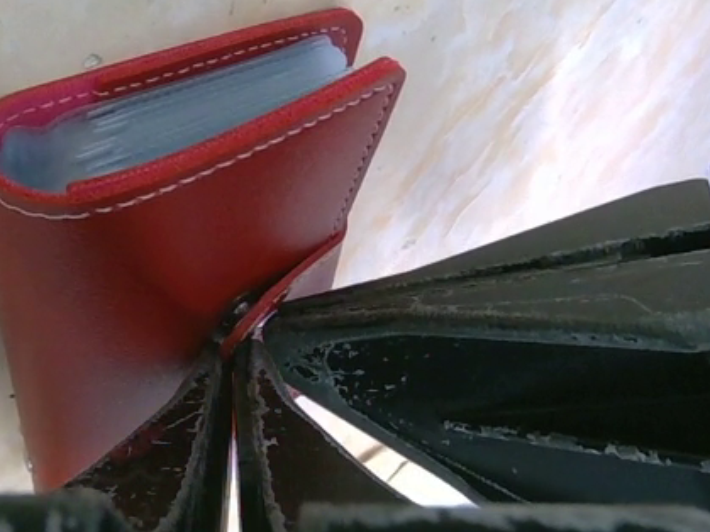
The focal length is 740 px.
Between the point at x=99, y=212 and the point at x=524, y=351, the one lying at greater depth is the point at x=524, y=351.
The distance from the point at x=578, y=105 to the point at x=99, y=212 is 24.1 cm.
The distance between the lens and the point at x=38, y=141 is 10.1 cm.
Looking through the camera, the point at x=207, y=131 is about 11.6 cm away.
